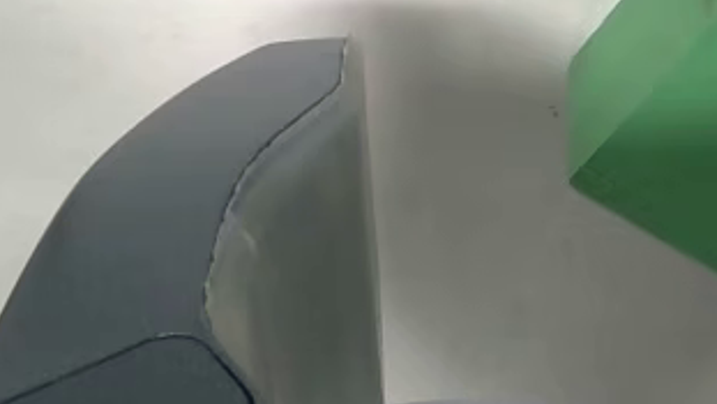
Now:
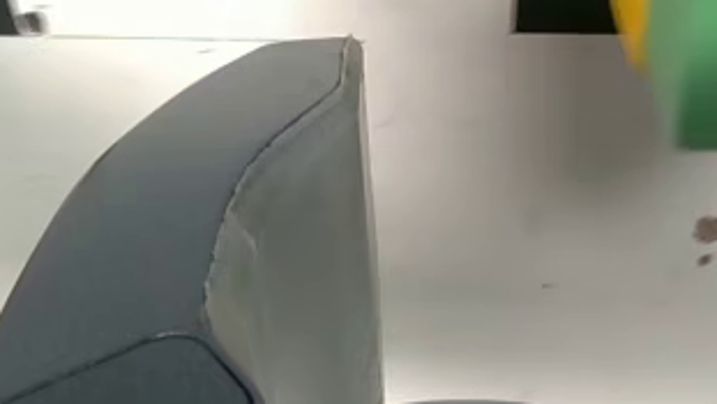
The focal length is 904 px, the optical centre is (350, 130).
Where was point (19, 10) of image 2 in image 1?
out of view
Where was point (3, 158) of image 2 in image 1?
out of view
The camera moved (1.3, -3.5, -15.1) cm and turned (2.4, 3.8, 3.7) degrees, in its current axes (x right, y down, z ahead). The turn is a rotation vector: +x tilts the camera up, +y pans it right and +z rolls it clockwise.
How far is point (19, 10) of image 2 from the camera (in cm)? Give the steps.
Same point in image 1: out of view, so can't triangulate
Estimated depth ≈ 30.9 cm
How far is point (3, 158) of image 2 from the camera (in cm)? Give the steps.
Same point in image 1: out of view, so can't triangulate
Estimated depth ≈ 34.3 cm
